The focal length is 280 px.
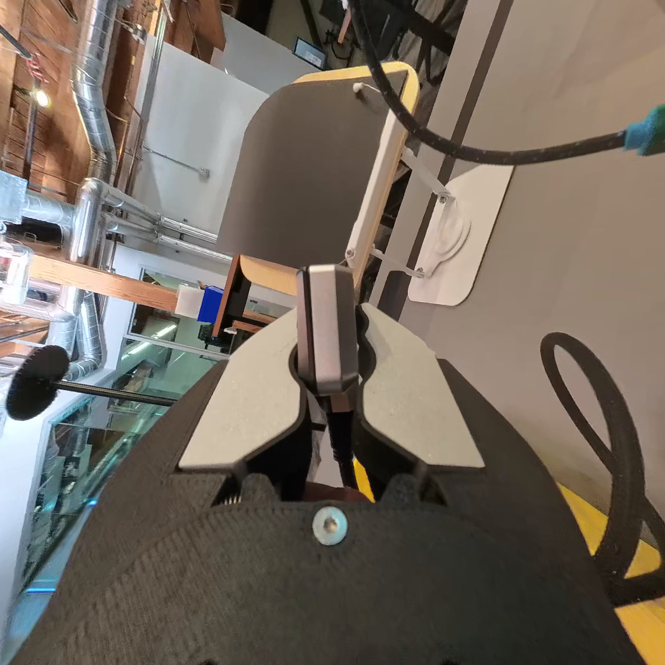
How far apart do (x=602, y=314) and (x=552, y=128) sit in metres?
0.252

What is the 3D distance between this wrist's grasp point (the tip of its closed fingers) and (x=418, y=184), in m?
0.622

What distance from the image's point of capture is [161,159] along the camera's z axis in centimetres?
390.2

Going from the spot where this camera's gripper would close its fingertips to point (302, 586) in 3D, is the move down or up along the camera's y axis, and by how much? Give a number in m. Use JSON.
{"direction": "down", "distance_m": 0.049}

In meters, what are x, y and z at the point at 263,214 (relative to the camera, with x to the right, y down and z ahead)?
(-0.118, -0.202, 0.479)

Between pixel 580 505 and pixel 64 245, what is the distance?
3.692 meters

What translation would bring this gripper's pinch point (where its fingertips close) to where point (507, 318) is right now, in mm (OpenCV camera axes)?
(206, -6, 187)

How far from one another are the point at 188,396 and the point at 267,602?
0.054 meters

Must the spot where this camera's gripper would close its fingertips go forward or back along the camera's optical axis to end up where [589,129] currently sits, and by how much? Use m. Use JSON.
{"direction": "forward", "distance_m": 0.152}

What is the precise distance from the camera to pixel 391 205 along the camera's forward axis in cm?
228.1

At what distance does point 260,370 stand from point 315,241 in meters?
0.357

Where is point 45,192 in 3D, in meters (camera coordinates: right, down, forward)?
(-3.078, -1.508, 2.996)

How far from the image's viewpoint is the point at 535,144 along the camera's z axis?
0.355 metres

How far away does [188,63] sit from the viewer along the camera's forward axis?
3761 mm

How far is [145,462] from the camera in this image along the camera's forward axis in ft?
0.207

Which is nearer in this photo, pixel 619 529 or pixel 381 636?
pixel 381 636

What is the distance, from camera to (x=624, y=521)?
0.531ft

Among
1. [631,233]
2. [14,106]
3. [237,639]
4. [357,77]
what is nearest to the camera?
[237,639]

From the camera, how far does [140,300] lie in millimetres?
2511

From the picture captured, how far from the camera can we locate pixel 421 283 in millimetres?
512

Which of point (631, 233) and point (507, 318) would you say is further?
point (507, 318)

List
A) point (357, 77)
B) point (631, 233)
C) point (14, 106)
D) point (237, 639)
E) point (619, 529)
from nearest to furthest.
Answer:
point (237, 639), point (619, 529), point (631, 233), point (357, 77), point (14, 106)

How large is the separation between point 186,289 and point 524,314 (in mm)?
1672

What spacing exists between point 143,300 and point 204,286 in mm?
1288

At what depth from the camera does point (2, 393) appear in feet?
7.422

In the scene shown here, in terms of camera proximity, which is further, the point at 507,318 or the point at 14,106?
the point at 14,106

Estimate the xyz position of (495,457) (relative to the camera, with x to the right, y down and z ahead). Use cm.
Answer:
(3.7, 2.9, 6.4)
